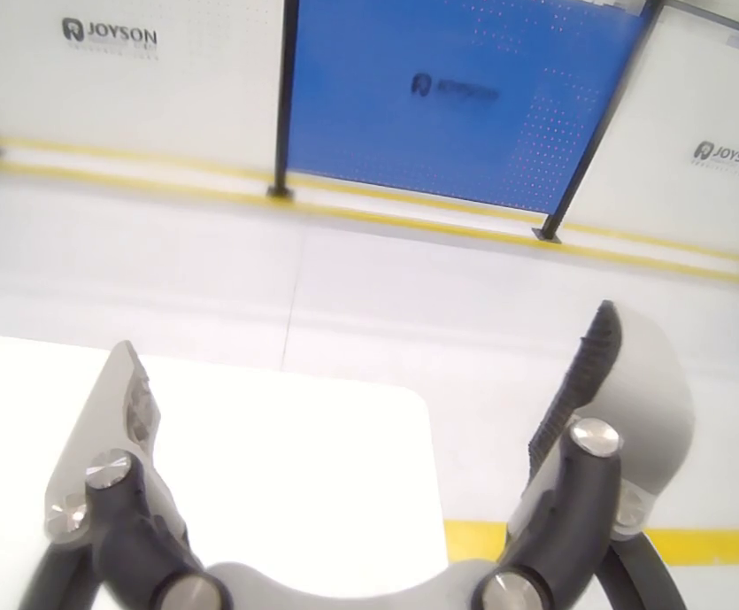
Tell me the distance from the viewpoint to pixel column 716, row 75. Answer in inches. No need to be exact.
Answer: Pixel column 716, row 75 lies at roughly 74 inches from the camera.
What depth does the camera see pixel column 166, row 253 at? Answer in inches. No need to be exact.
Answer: The estimated depth of pixel column 166, row 253 from the camera is 64 inches.
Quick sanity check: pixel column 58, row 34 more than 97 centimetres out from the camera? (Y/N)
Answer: Y
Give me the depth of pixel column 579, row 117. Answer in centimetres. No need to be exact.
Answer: Pixel column 579, row 117 lies at roughly 198 centimetres from the camera.
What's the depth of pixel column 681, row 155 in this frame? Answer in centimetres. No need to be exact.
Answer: Seen from the camera, pixel column 681, row 155 lies at a depth of 211 centimetres.
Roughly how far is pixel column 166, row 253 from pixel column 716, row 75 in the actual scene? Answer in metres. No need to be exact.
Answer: The real-world distance between pixel column 166, row 253 and pixel column 716, row 75 is approximately 2.54 metres.
